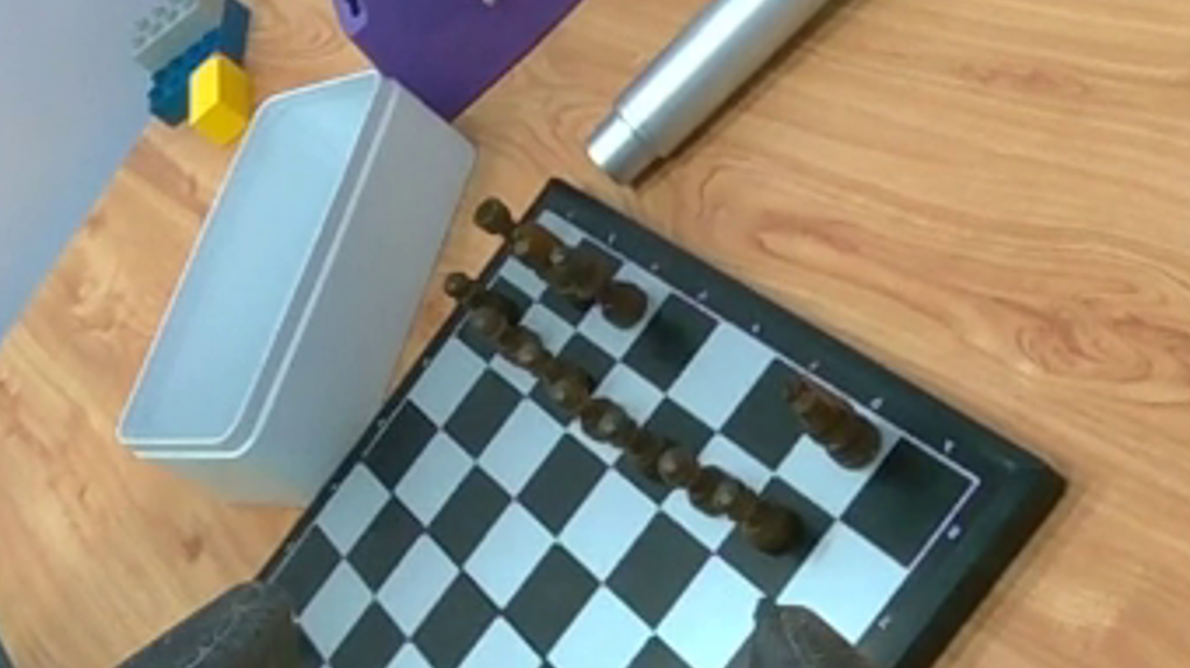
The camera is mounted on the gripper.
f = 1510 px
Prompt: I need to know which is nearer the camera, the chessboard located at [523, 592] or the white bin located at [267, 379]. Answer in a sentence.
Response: That would be the chessboard.

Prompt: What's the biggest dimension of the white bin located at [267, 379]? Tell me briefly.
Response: Probably 19.4 centimeters.

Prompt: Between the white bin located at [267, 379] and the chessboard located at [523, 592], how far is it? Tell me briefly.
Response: Roughly 16.4 centimeters.

